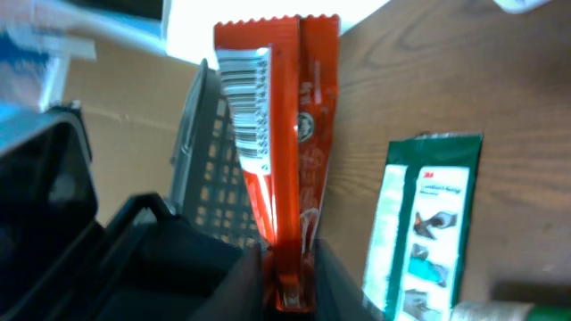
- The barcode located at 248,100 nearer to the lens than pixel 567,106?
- yes
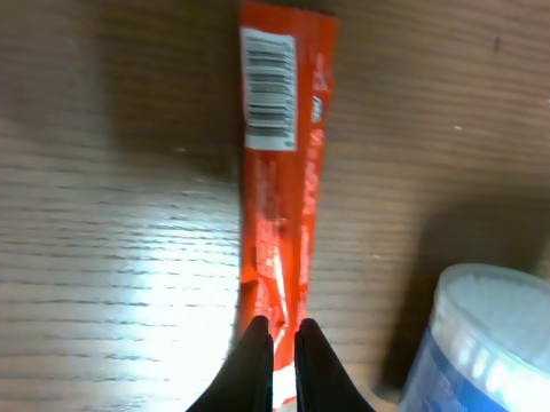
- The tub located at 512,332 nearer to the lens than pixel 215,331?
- yes
